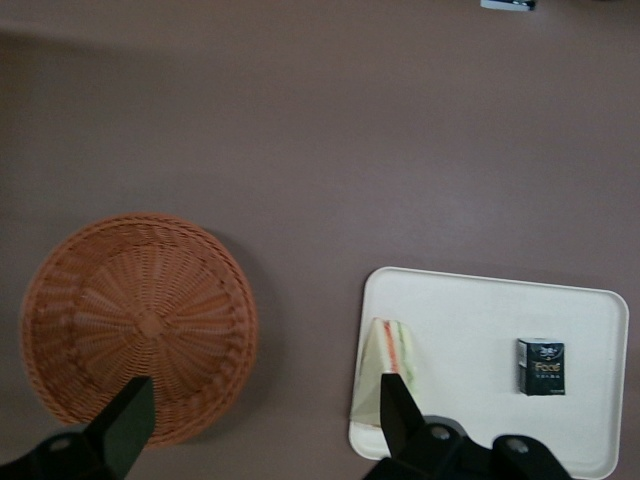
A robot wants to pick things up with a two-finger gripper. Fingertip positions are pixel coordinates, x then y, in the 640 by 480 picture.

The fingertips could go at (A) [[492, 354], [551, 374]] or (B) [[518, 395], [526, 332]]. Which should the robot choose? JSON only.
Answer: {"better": "B", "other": "finger_hits_object"}

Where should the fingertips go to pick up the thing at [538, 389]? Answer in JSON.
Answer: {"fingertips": [[507, 361], [568, 374]]}

